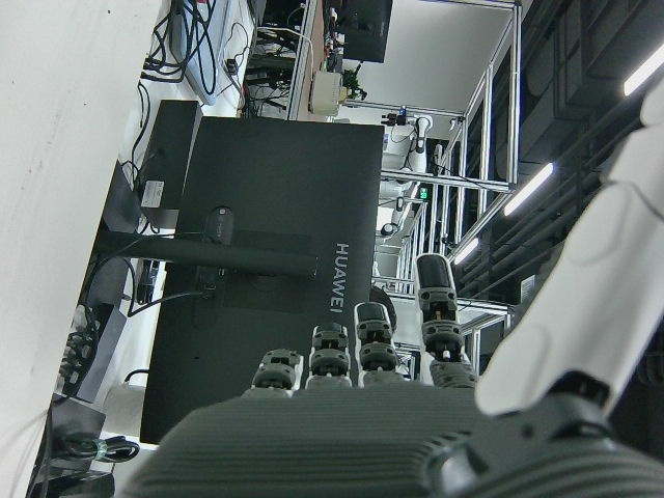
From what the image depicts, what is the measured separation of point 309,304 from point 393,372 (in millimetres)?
523

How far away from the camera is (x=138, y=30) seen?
608mm

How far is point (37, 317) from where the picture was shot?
18.76 inches

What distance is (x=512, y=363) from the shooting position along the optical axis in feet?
0.276

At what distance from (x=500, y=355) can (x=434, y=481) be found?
0.025 metres

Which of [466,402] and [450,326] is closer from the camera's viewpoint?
[466,402]

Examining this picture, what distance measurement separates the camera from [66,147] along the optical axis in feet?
1.608

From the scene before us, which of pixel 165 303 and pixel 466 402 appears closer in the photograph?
pixel 466 402

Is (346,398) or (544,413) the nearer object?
(544,413)

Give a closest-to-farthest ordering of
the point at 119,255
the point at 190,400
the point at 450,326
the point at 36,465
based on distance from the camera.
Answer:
the point at 450,326
the point at 36,465
the point at 119,255
the point at 190,400

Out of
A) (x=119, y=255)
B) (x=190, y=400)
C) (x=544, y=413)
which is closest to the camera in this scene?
(x=544, y=413)

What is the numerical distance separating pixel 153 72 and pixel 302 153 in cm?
28.5

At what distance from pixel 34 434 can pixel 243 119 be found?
55.0cm

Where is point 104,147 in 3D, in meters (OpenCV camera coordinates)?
(-0.268, -0.122, 0.561)

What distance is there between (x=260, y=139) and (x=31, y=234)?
1.392 ft

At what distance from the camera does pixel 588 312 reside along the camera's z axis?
0.077 m

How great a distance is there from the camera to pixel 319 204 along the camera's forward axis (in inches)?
29.88

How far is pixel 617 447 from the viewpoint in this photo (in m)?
0.069

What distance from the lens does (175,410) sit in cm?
69.7

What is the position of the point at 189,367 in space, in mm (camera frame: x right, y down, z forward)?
(-212, 170, 707)

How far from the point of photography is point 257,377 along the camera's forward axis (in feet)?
0.655

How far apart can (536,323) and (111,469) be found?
89.0 centimetres

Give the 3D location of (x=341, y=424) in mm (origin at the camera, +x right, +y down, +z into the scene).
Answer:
(2, 33, 91)
